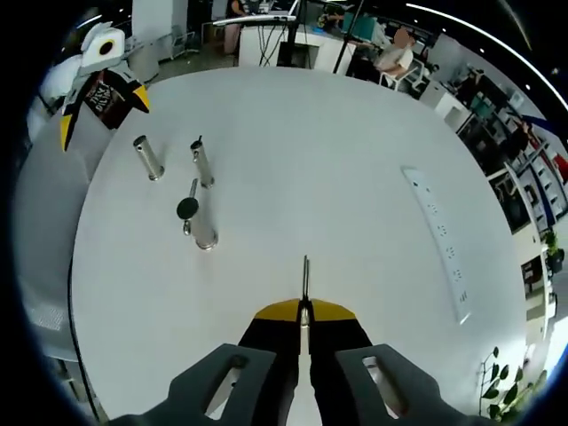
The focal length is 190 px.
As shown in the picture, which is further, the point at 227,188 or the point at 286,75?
the point at 286,75

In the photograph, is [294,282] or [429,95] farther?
[429,95]

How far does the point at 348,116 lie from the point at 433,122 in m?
0.48

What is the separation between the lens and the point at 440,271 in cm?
21.5

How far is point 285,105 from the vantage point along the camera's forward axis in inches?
12.77

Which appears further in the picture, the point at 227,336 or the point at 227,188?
the point at 227,188

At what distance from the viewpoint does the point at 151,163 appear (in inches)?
7.12

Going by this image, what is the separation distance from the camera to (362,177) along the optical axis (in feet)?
0.86

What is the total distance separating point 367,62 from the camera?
1.46 meters

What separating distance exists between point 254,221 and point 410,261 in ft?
0.67

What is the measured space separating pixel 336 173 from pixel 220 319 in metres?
0.23

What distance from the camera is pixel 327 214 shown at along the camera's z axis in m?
0.22

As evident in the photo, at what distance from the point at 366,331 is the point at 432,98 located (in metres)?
3.48

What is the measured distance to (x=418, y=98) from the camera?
7.550 ft

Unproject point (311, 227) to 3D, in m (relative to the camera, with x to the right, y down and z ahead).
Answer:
(0.018, 0.011, 0.211)

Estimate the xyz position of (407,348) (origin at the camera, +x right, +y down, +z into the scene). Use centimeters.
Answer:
(13.7, 15.9, 15.7)

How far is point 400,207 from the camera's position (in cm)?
25.3
